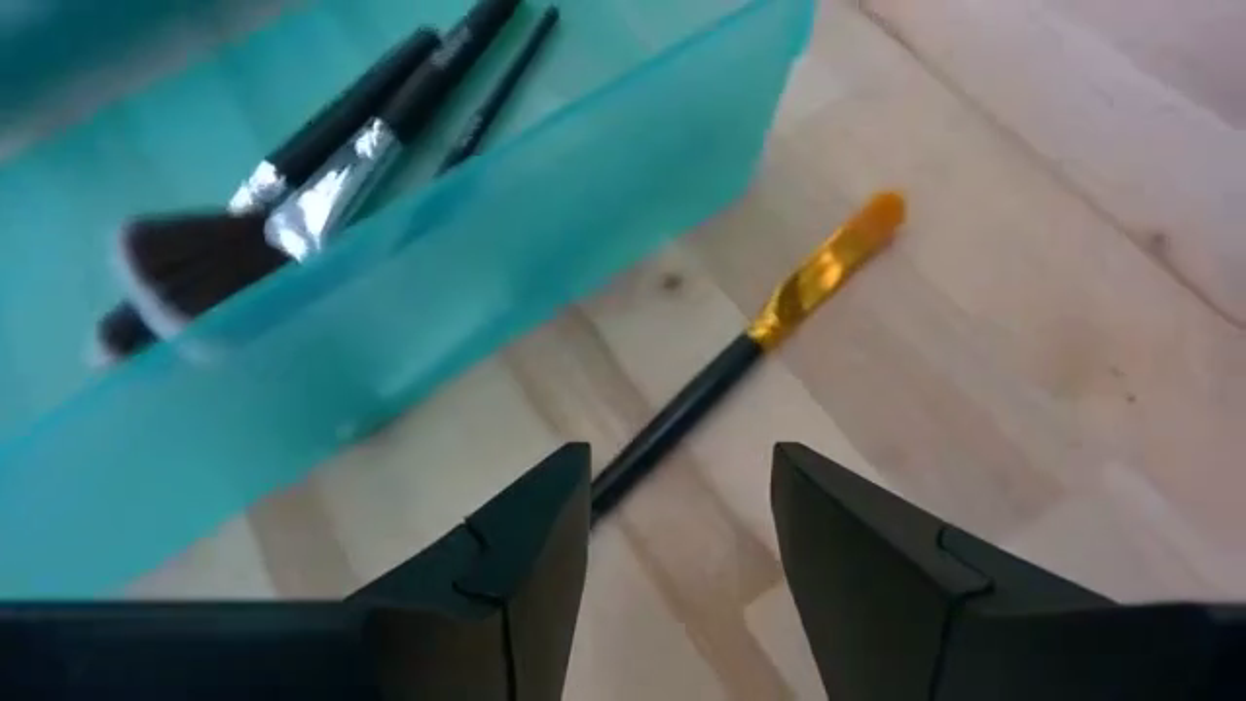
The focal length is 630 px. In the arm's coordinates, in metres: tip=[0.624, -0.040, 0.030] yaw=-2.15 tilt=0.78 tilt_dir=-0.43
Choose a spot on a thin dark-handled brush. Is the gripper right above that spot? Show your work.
Thin dark-handled brush: pixel (686, 407)
Where the gripper would land: (698, 507)
Offset right in the picture ≈ -0.002 m
Offset up in the picture ≈ 0.023 m
Picture right, in the arm's axes = (cos(yaw), sin(yaw)) = (cos(-2.15), sin(-2.15)) = (-0.547, -0.837)
Picture up, in the arm's axes = (-sin(yaw), cos(yaw)) = (0.837, -0.547)
Move = offset right · picture right + offset up · picture up = -0.002 · (-0.547, -0.837) + 0.023 · (0.837, -0.547) = (0.020, -0.011) m
Goal = tip + move = (0.624, -0.040) + (0.020, -0.011) = (0.644, -0.051) m
Distance to move = √(0.020² + (-0.011)²) = 0.023 m
Lined up (within 0.02 m)? 0.023 ≥ 0.02, so no
